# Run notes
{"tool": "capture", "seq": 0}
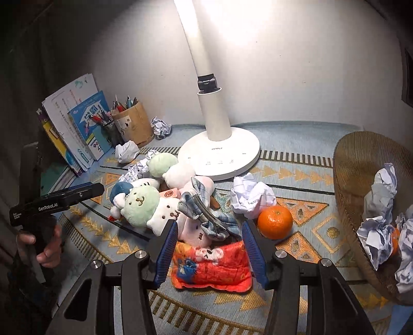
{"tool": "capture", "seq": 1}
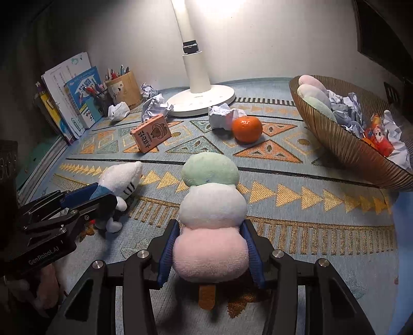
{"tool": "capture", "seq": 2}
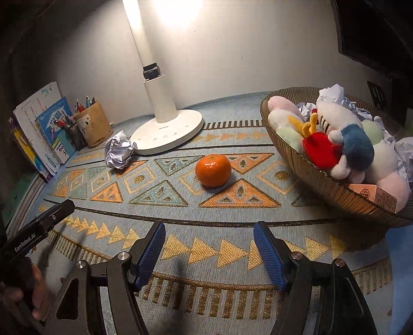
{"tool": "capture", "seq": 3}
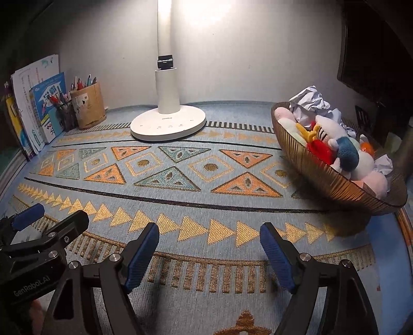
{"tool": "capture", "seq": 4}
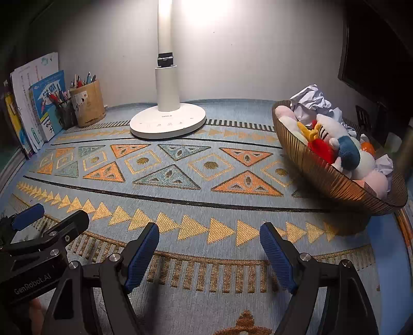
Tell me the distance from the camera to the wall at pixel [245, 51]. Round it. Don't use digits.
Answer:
Twenty-seven centimetres.
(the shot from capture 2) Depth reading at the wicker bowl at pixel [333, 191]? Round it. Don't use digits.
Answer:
Eight centimetres.
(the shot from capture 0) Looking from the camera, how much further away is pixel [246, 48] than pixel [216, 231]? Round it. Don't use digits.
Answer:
Six centimetres.
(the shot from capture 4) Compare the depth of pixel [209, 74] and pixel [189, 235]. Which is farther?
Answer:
Pixel [209, 74].
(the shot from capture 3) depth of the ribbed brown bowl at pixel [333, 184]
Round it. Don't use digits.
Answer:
Twelve centimetres.
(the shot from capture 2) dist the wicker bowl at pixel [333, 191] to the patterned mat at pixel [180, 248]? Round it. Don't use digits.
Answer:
Fourteen centimetres.
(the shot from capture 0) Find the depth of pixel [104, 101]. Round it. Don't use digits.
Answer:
Forty-two centimetres.
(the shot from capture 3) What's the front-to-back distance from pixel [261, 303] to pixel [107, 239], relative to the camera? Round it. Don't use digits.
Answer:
Four centimetres.
